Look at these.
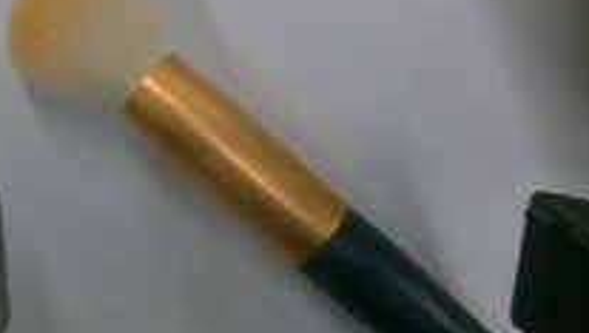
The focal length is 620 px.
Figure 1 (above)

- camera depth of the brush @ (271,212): 12 centimetres
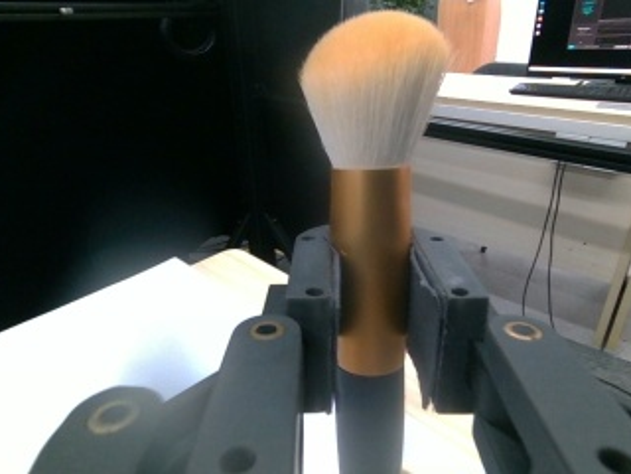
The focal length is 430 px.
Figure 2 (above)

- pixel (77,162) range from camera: 123 centimetres
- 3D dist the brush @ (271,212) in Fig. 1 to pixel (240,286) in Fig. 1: 2 centimetres
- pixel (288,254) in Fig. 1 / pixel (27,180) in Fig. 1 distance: 6 centimetres
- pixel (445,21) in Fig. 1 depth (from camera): 14 centimetres
